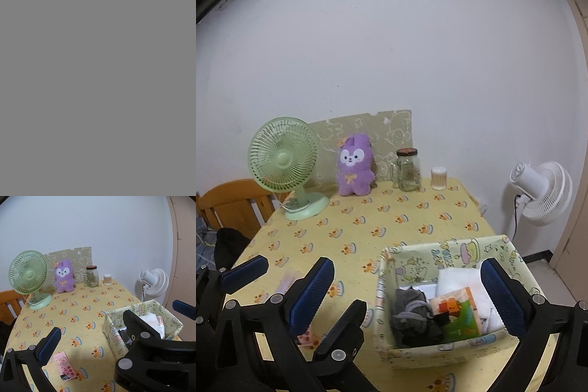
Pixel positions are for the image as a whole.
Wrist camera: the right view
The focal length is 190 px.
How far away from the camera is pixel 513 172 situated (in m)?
0.624

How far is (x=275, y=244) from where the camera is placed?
43.4 cm

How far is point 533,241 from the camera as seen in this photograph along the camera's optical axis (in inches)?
36.43

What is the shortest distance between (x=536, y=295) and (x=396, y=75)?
2.330ft

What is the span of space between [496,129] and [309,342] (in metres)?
0.873

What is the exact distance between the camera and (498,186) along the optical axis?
758 millimetres

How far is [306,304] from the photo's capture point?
0.072 m

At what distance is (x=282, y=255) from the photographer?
39.5 cm

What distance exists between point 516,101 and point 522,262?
0.724m

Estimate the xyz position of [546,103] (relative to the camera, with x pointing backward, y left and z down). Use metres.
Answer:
(-0.562, -0.705, -0.456)

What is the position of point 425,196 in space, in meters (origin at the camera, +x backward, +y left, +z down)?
(-0.592, -0.106, 0.002)

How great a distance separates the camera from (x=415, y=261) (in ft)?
0.841

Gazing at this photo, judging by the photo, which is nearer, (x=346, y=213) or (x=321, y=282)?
(x=321, y=282)

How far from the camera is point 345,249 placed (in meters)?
0.406

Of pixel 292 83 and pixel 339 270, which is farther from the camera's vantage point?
pixel 292 83

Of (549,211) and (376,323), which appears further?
(549,211)

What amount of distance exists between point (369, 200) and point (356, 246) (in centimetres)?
21.8

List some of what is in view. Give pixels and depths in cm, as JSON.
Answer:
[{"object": "green-orange tissue pack", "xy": [460, 317], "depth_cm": 17.8}, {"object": "purple plush toy", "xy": [356, 166], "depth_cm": 62.0}, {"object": "patterned fabric bin", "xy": [511, 250], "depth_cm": 21.7}, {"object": "grey garment", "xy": [411, 313], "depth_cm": 17.5}, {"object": "white floor fan", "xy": [544, 193], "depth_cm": 54.2}]
